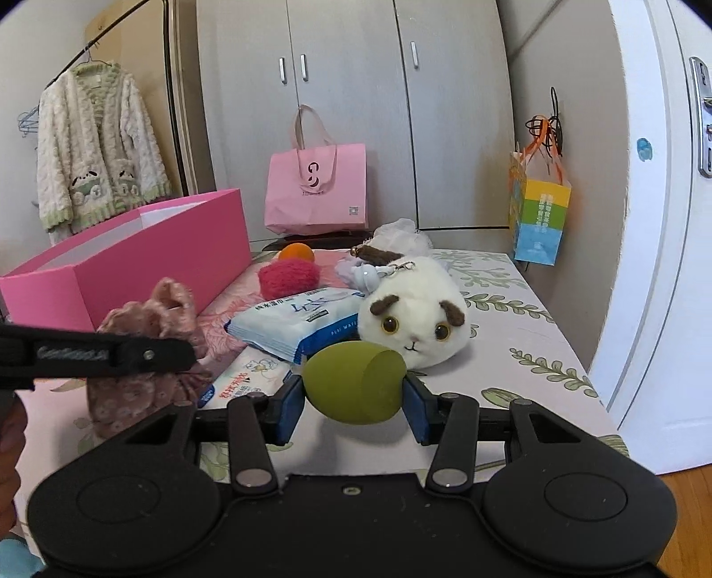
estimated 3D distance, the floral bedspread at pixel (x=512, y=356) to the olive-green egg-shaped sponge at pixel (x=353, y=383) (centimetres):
16
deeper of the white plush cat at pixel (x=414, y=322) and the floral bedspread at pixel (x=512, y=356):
floral bedspread
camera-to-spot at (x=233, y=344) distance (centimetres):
27
